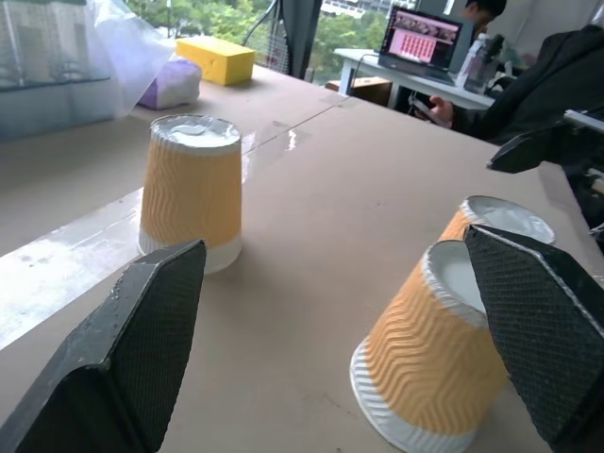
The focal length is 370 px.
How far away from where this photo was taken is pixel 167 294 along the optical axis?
0.076 m

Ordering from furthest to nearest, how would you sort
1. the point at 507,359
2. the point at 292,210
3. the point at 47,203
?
1. the point at 292,210
2. the point at 47,203
3. the point at 507,359

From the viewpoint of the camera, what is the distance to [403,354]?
178 millimetres

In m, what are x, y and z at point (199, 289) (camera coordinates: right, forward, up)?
(-0.027, 0.098, -0.016)

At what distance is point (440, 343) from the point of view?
0.534 feet

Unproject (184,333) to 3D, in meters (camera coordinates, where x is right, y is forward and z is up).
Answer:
(-0.026, 0.083, -0.024)

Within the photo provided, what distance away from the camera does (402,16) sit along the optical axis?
1393 millimetres

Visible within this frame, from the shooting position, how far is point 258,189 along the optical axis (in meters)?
0.355

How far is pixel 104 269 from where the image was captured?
9.13 inches

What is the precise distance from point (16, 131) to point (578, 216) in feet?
2.053

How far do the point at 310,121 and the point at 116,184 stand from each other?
319 mm

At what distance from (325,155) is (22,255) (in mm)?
323

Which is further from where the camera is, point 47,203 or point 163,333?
point 47,203

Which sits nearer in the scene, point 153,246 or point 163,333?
point 163,333

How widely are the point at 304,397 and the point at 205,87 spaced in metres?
0.534

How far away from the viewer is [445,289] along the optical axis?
0.513ft

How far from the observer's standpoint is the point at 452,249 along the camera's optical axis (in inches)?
6.95

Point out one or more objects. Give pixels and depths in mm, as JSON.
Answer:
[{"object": "seated person", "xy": [557, 67], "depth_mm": 897}]
